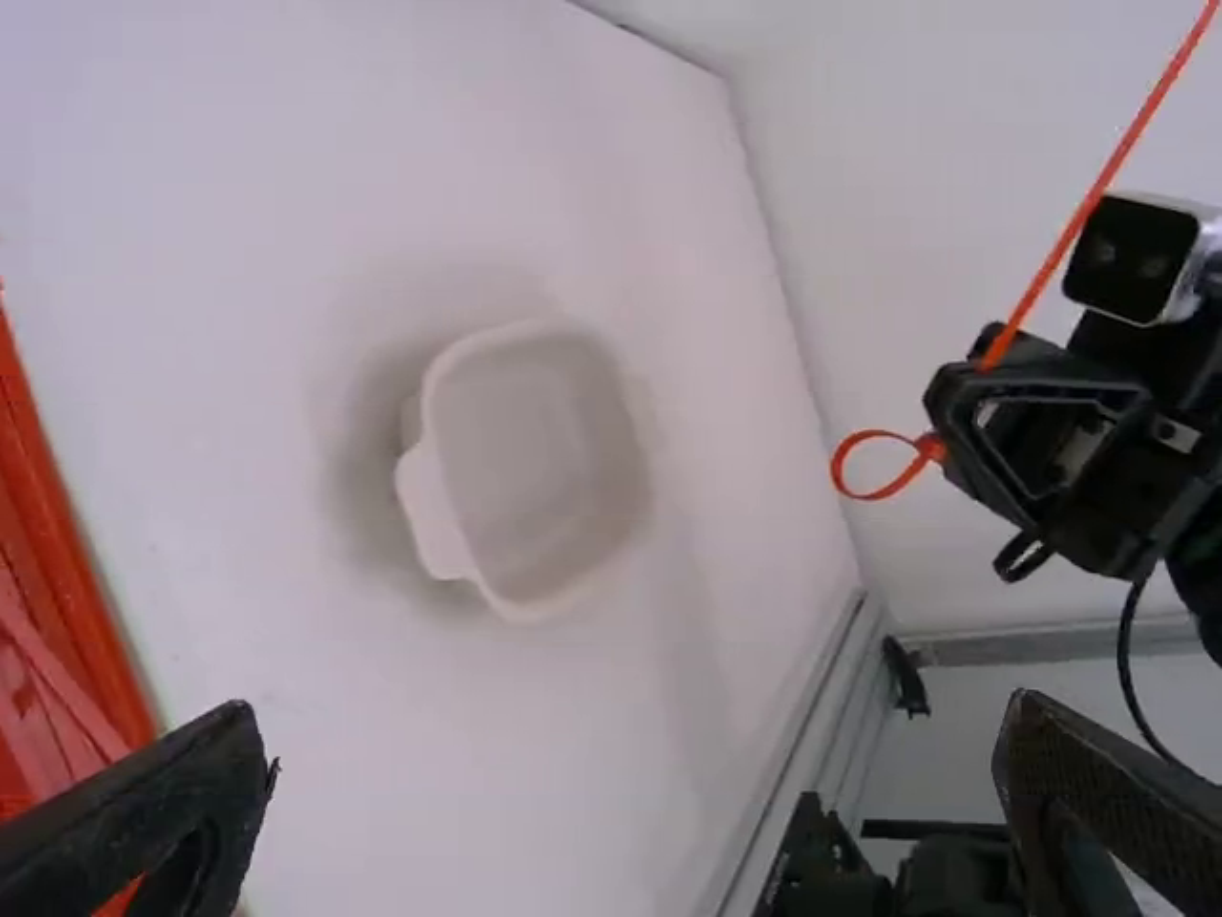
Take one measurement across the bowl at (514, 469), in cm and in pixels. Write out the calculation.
Physical size ~ 14.4 cm
Edges: (480, 332), (557, 606)
Apparent size = sqrt((557 - 480)**2 + (606 - 332)**2) = 285 px
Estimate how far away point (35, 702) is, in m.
0.214
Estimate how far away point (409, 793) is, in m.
0.330
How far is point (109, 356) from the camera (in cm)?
25.9
